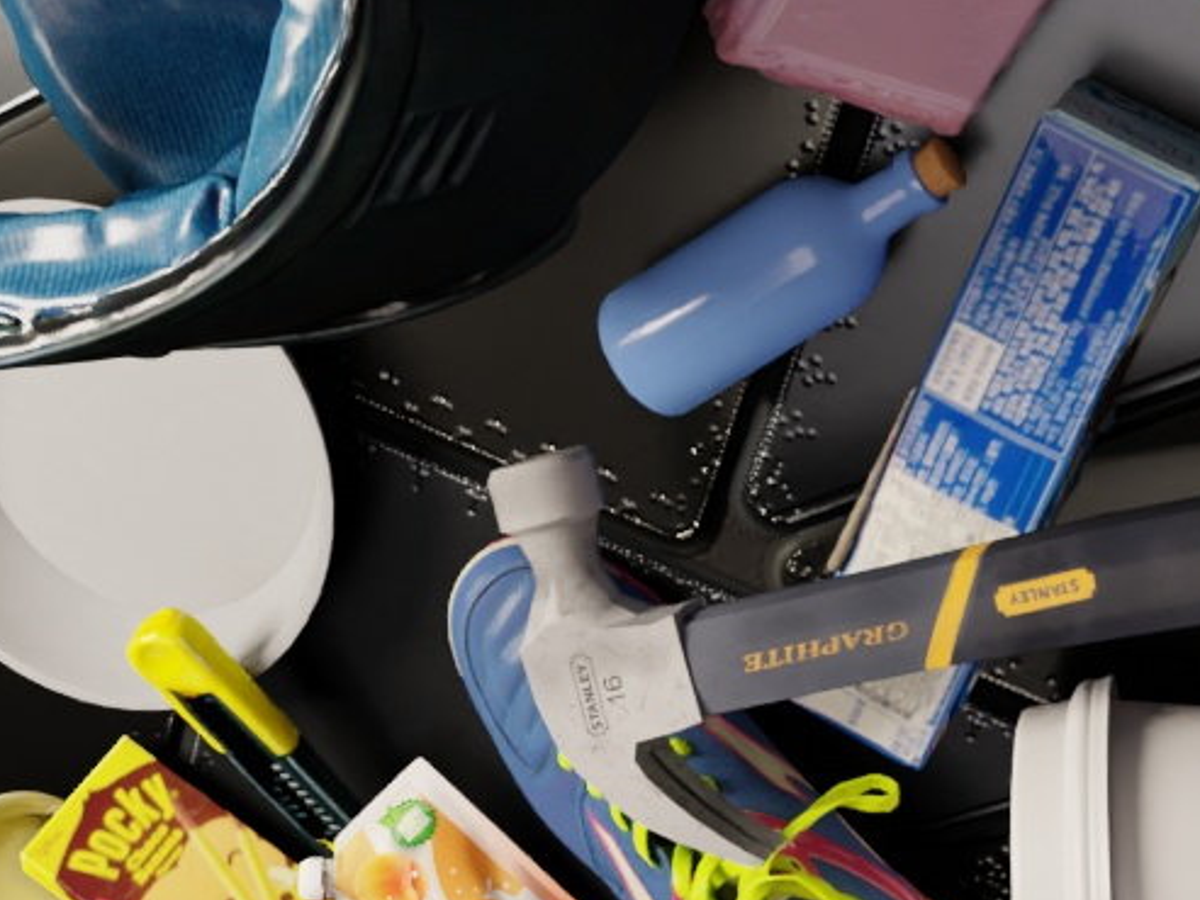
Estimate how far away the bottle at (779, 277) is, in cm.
72.5
